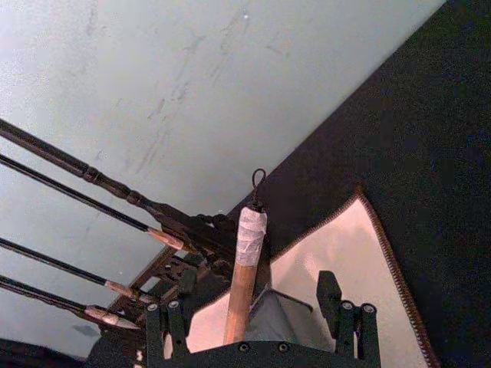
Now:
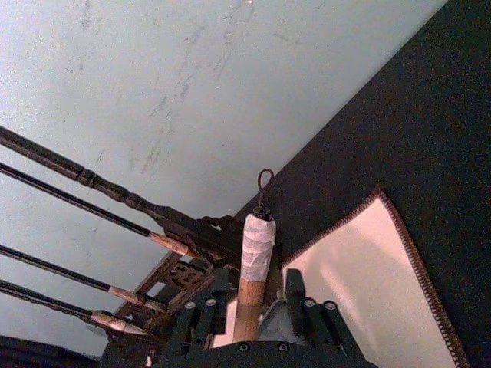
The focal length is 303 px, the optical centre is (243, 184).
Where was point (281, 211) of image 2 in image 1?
[270, 211]
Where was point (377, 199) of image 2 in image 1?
[357, 200]
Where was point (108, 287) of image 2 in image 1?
[104, 280]
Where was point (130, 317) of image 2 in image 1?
[122, 312]
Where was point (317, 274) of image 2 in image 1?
[303, 269]
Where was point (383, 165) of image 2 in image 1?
[364, 170]
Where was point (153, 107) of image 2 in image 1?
[151, 110]
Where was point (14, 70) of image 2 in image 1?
[17, 71]
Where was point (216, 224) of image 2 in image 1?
[210, 221]
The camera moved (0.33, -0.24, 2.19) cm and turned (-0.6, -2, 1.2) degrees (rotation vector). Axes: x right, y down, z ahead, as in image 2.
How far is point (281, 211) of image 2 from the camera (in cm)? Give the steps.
Same point in image 1: (270, 211)
Lens distortion: small
Without the rotation = (270, 211) rotated by (0.6, 2, -1.2) degrees = (281, 207)
Disparity in y = 207 - 211 = -4 px, too small to triangulate
Depth ≈ 37.2 cm
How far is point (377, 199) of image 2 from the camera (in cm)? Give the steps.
Same point in image 1: (357, 200)
Lens distortion: small
Without the rotation = (357, 200) rotated by (0.6, 2, -1.2) degrees = (369, 194)
Disparity in x = 369 - 377 = -8 px, too small to triangulate
Depth ≈ 24.0 cm
